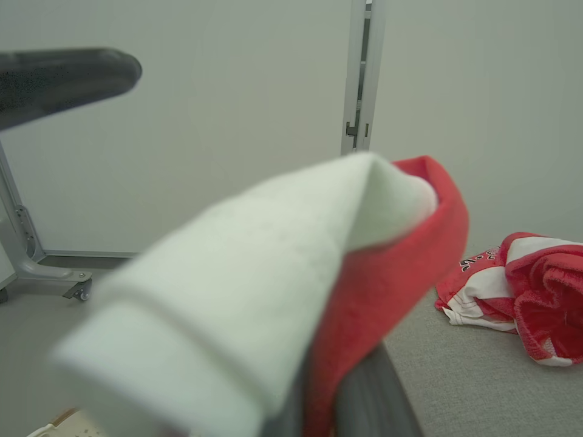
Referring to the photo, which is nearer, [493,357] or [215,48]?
[493,357]

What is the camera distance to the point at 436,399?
0.853ft

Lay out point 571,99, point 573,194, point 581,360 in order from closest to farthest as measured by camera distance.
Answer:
1. point 581,360
2. point 571,99
3. point 573,194

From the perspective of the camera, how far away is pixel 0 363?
695mm

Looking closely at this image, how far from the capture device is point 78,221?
0.941 meters

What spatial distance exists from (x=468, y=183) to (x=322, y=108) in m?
0.473

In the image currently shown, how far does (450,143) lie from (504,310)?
0.615 meters

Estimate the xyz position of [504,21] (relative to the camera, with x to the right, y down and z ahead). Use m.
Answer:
(0.510, -0.472, 0.663)

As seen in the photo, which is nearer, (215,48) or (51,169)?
(215,48)

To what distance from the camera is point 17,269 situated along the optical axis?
856mm

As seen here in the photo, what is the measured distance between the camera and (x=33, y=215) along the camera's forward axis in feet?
3.072

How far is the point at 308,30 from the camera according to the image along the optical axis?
2.303 ft

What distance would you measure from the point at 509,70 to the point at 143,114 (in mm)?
948

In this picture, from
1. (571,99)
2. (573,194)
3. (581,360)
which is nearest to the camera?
(581,360)

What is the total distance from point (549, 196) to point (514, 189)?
119 mm

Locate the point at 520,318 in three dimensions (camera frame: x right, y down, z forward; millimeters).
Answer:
(217, 95, 266)

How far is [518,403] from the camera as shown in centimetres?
23.9

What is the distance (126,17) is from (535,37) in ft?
3.243

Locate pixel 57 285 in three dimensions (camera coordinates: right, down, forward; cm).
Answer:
(-67.5, 19.5, 87.8)

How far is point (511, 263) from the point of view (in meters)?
0.288

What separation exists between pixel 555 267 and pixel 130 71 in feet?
1.111

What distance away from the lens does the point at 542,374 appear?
257mm

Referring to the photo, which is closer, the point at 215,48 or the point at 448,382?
the point at 448,382
